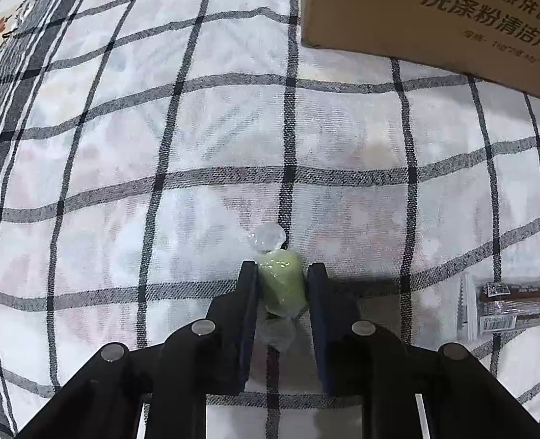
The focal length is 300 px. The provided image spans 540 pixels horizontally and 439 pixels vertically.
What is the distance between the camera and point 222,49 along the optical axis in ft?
0.491

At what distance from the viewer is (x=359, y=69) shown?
14.5 centimetres

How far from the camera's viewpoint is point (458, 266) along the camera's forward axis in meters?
0.129

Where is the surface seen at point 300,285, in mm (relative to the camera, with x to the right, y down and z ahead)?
(12, 27, 123)

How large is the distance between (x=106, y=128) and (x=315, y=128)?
113 millimetres

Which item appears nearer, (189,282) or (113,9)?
(189,282)

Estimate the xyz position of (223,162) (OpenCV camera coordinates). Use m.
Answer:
(-0.022, -0.027, 0.139)

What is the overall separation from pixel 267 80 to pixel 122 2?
14.1cm

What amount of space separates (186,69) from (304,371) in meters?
0.164

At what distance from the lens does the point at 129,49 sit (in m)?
0.152

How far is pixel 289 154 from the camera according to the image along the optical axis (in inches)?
5.46

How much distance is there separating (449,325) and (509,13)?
0.520 ft

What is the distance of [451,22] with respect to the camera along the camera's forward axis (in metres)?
0.105

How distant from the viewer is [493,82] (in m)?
0.146

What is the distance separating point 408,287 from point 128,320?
0.435ft

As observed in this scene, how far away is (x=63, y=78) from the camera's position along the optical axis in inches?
5.96

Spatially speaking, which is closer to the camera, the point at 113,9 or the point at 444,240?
the point at 444,240

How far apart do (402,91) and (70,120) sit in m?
0.193

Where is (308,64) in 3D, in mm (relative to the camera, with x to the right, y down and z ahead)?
(20, -83, 146)

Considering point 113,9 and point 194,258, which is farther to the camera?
point 113,9

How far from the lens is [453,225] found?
132 mm
